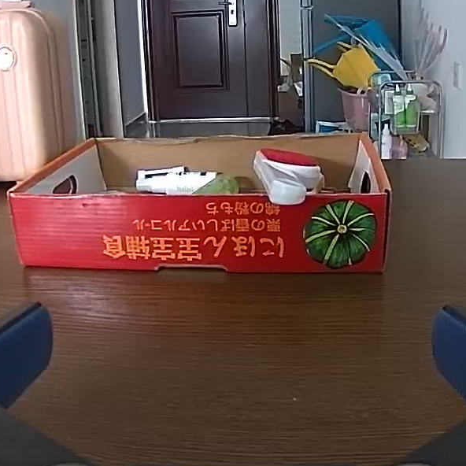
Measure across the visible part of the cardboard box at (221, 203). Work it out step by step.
True size ≈ 32.5 cm
Edges: (9, 203), (389, 203)
Size in the image = 389 - 9 = 380 px
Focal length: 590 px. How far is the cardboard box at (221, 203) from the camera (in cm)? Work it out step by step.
Depth = focal length × true size / size in the image = 590 × 32.5 / 380 = 50.5 cm
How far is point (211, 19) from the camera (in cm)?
491.8
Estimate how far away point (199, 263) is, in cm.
49.0
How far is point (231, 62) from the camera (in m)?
5.005
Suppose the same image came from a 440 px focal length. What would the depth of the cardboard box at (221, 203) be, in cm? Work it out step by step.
Depth = focal length × true size / size in the image = 440 × 32.5 / 380 = 37.6 cm
